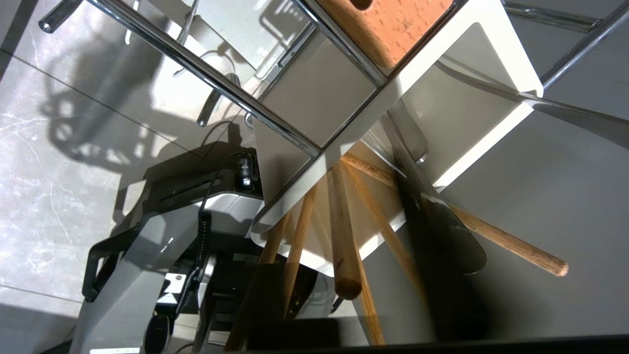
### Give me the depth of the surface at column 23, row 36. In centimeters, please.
approx. 59.2 cm

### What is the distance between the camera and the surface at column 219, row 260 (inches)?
approx. 25.8 in

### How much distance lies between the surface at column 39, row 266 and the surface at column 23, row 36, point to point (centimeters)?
approx. 61.3 cm

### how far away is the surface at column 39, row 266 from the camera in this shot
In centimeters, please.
approx. 87.0 cm

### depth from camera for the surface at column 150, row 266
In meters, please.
approx. 0.612 m

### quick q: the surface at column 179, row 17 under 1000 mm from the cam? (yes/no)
yes

